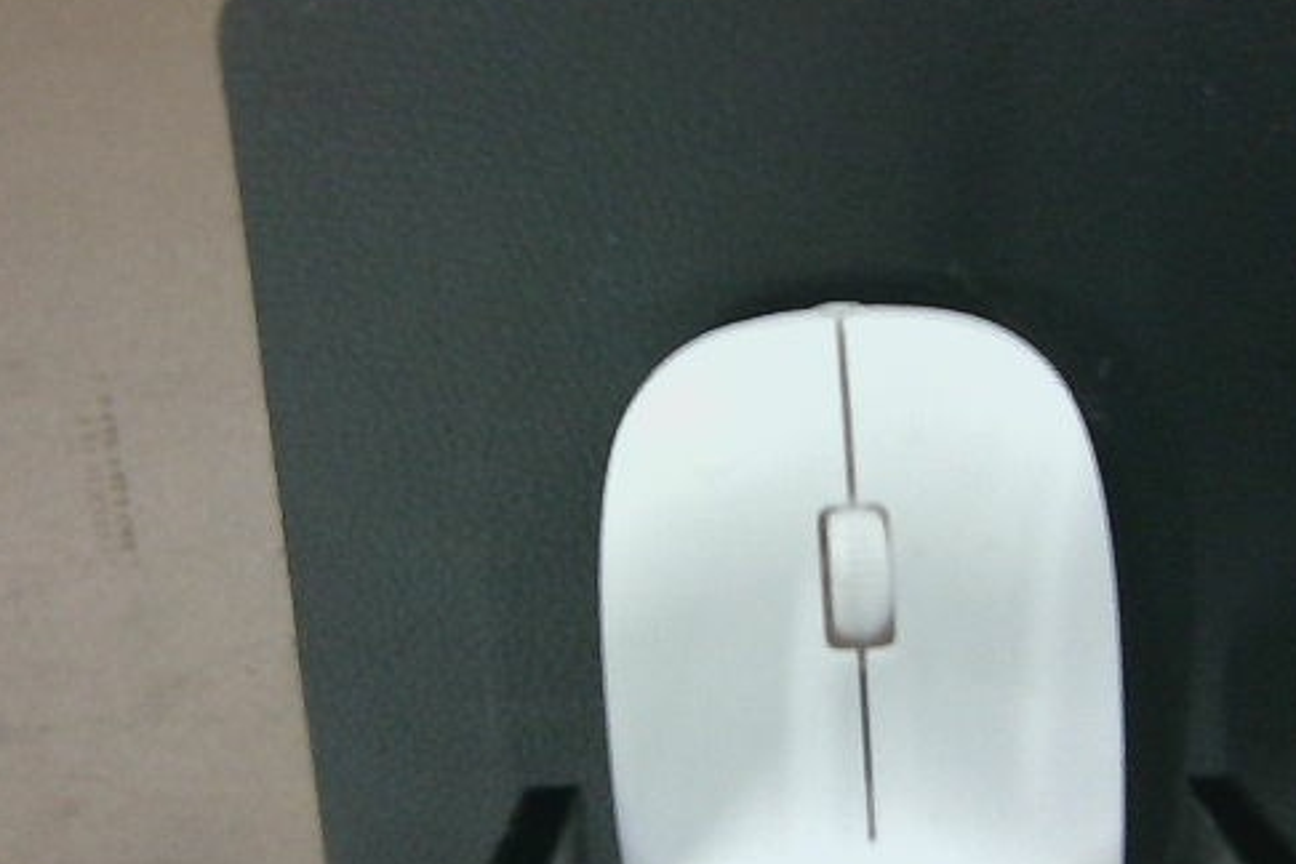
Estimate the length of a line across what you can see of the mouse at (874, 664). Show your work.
Real size ≈ 5.8 cm
Opposite edges: (604, 664), (1118, 664)
Size in the image = 1118 − 604 = 514 px
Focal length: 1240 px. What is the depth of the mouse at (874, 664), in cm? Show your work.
Distance = focal length × real size / size in the image = 1240 × 5.8 / 514 = 14.0 cm
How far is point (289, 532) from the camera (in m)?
0.158
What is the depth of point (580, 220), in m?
0.147
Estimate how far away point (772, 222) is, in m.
0.147
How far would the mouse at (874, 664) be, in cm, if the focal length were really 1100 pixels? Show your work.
Distance = focal length × real size / size in the image = 1100 × 5.8 / 514 = 12.4 cm
